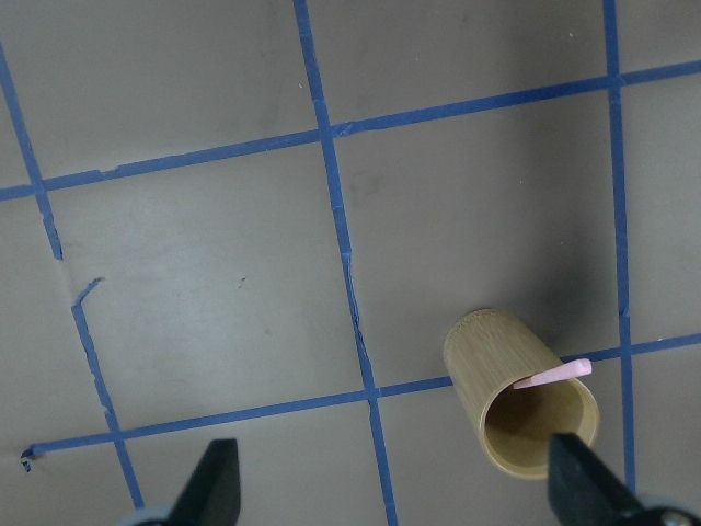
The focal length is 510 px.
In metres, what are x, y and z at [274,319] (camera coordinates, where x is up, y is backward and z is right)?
(-0.050, -0.456, -0.070)

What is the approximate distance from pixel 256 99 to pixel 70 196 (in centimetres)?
17.8

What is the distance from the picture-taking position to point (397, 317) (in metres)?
0.456

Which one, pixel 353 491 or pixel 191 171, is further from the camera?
pixel 353 491

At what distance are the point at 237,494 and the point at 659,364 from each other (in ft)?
1.496

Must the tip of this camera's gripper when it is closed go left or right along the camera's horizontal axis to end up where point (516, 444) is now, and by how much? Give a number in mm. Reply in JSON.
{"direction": "right", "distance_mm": 112}

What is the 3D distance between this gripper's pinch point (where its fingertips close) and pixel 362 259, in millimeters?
289

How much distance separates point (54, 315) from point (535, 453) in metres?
0.419

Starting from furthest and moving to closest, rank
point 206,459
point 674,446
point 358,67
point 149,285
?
point 674,446 > point 149,285 > point 358,67 > point 206,459

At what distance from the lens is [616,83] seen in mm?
409

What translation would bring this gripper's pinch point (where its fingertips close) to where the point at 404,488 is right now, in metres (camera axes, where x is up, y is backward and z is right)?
(-0.163, -0.340, 0.039)

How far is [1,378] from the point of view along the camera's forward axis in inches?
18.45

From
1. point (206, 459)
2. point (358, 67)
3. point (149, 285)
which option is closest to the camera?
point (206, 459)

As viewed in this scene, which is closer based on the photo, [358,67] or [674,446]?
[358,67]

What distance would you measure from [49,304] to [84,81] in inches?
7.67

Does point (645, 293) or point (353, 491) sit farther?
point (353, 491)

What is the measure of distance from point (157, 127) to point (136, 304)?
155mm

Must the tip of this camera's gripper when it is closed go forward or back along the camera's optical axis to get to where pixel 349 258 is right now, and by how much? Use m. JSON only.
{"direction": "forward", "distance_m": 0.283}

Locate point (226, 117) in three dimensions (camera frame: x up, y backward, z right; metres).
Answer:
(0.118, -0.413, -0.103)

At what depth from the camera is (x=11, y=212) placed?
43.0 cm

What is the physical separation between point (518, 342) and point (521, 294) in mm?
84

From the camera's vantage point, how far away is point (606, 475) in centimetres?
11.9

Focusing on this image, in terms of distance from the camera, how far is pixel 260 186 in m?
0.427

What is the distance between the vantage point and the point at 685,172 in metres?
0.427

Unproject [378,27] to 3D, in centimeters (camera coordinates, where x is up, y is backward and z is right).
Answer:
(18.3, -39.7, 2.0)

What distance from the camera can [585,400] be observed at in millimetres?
343

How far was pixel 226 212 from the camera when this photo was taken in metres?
0.432
